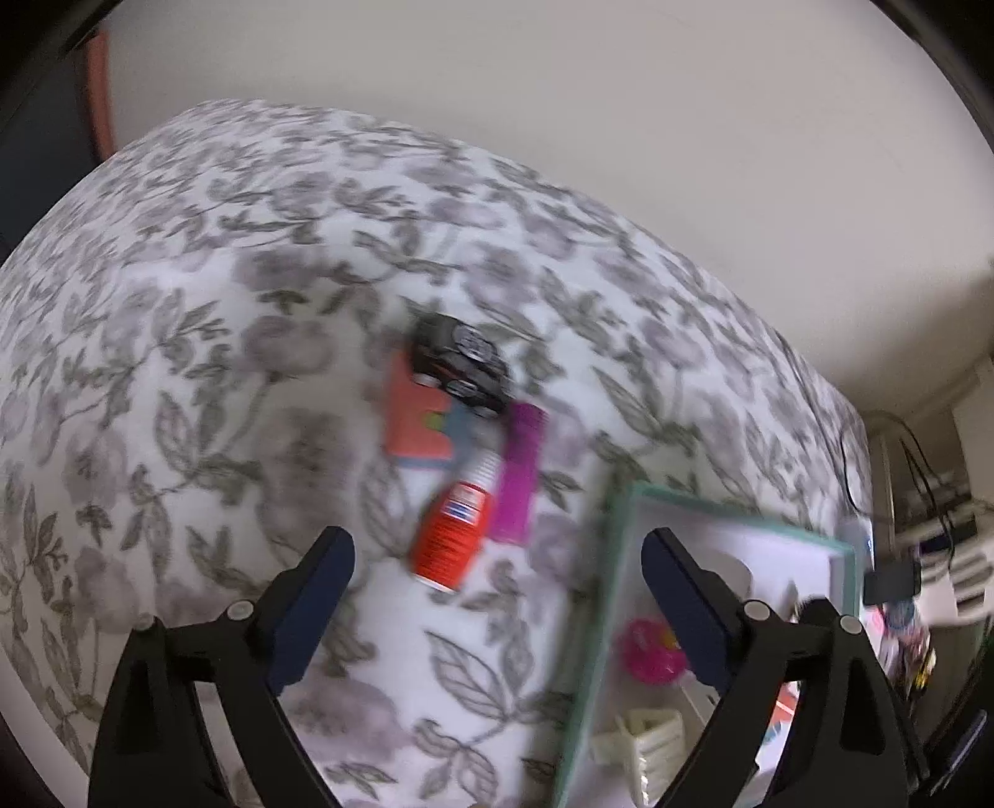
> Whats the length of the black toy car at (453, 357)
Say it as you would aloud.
six centimetres
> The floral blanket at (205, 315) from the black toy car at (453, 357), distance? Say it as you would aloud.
nineteen centimetres
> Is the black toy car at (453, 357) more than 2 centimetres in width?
yep
